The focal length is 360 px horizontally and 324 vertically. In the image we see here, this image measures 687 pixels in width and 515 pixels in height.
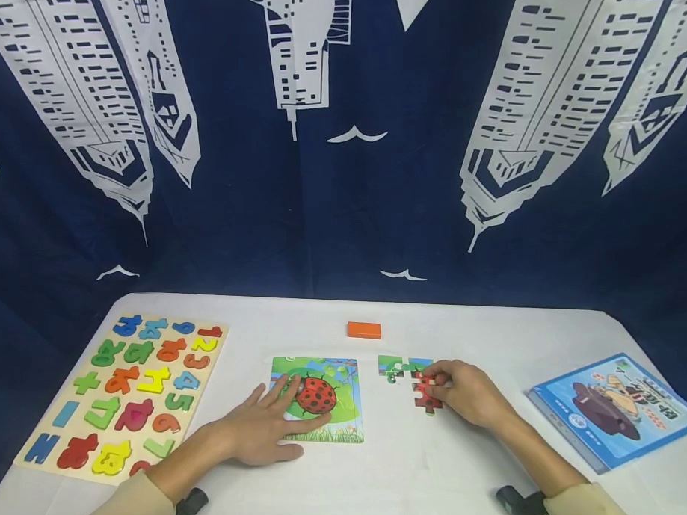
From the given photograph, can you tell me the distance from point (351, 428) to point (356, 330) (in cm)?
19.3

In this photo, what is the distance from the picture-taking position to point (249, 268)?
669mm

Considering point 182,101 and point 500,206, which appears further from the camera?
point 500,206

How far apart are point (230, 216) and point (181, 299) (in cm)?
27.3

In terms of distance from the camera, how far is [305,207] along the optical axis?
21.83 inches

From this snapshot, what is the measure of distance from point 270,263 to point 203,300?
191 mm

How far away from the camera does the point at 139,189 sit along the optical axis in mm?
532

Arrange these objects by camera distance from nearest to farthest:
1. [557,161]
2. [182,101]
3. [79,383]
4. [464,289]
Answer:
[182,101], [557,161], [79,383], [464,289]

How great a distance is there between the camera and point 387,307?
77.7cm

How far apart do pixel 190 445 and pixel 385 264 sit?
43.5cm

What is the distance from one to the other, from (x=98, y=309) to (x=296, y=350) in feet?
1.364

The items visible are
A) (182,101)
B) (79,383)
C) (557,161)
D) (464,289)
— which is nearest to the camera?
(182,101)

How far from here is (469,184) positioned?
53.8 centimetres

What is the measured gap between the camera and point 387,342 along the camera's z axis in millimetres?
676

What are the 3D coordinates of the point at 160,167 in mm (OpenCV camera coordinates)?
(-264, -144, 486)

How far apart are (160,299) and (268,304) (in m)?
0.228

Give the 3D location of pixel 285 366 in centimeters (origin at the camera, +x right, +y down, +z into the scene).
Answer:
(-10.0, 21.0, 60.9)

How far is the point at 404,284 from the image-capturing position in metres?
0.720

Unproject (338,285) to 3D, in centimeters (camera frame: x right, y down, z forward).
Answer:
(-1.1, 6.2, 71.1)

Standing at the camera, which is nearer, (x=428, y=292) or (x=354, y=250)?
(x=354, y=250)

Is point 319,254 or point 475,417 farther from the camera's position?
point 319,254

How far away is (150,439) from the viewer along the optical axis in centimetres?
49.2

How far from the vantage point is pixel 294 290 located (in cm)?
72.1
